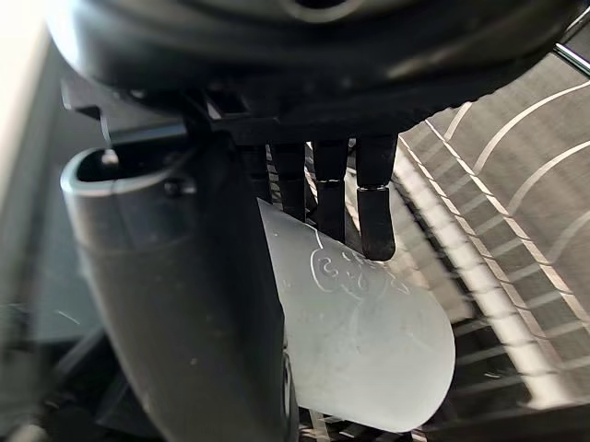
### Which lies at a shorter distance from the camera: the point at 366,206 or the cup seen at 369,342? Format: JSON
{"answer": "cup seen at 369,342"}

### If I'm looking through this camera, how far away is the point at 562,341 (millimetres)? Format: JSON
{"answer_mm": 221}

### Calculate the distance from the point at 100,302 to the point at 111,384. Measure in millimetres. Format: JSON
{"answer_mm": 59}

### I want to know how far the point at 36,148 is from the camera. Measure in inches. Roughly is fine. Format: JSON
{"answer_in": 8}

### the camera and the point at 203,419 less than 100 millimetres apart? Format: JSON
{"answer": true}

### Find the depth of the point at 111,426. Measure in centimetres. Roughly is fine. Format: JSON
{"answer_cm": 8}

